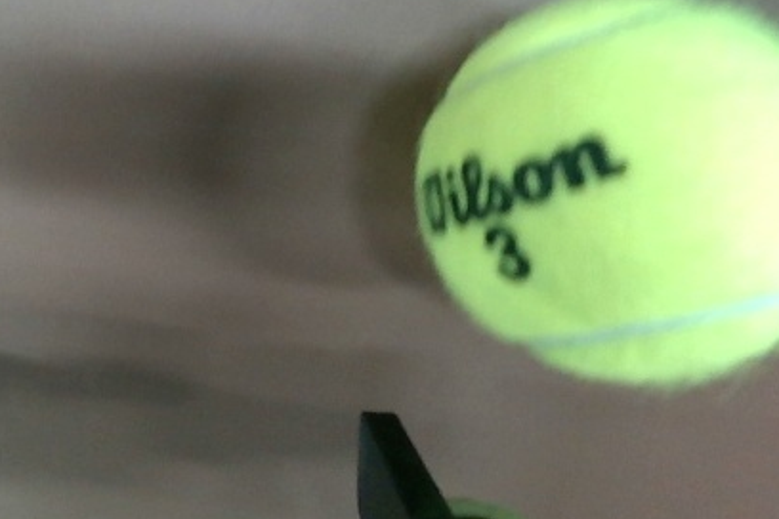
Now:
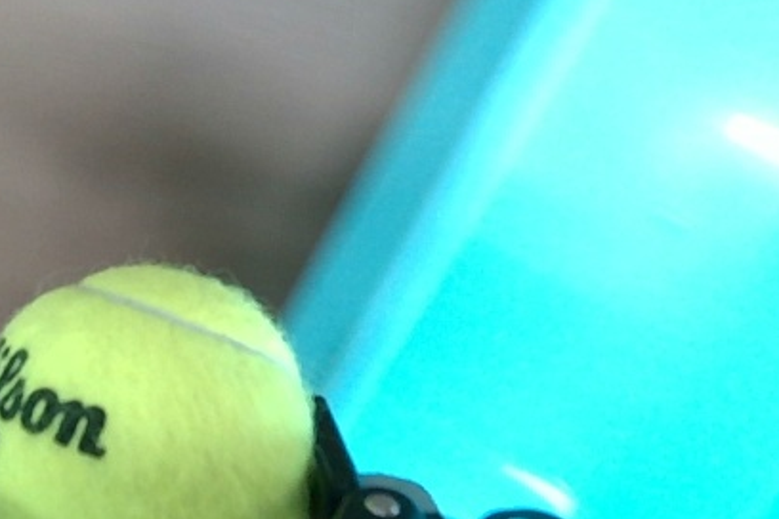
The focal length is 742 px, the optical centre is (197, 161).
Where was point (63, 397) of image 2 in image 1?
moved
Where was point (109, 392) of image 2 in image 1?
moved
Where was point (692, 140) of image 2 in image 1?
out of view
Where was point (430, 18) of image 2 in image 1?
out of view
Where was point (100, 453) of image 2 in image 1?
moved
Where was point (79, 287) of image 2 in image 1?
moved
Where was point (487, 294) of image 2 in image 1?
out of view
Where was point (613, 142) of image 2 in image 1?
out of view
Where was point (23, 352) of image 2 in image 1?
moved
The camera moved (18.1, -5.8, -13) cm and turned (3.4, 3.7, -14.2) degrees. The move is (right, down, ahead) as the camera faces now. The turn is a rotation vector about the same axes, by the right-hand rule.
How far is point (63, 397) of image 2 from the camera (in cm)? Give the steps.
Match in image 1: it moved, so can't triangulate
Depth by eye ≈ 12.4 cm
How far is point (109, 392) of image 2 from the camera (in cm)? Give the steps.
Match in image 1: it moved, so can't triangulate
Depth by eye ≈ 12.4 cm
